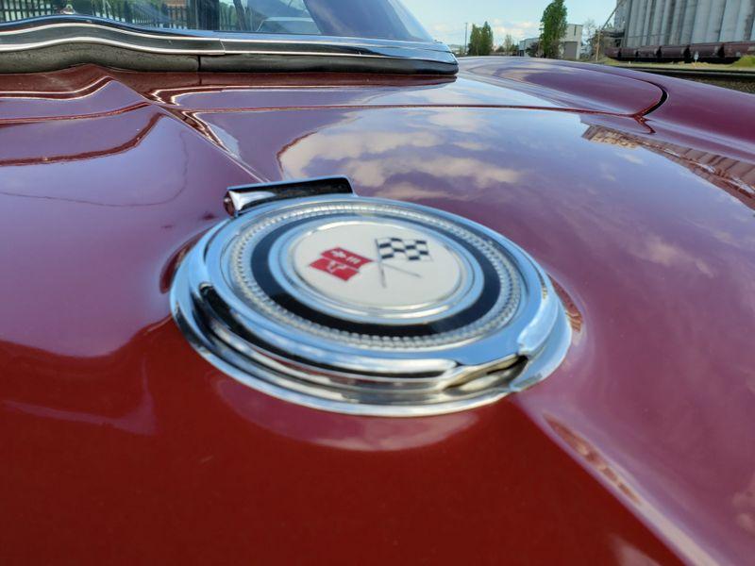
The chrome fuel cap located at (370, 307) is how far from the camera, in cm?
I'd say 33.3 centimeters.
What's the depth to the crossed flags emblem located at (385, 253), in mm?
About 362 millimeters from the camera.
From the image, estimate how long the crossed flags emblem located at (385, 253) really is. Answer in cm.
I'd say 4.6 centimeters.
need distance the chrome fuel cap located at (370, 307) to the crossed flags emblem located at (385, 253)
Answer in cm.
Around 3.6 centimeters, point to point.
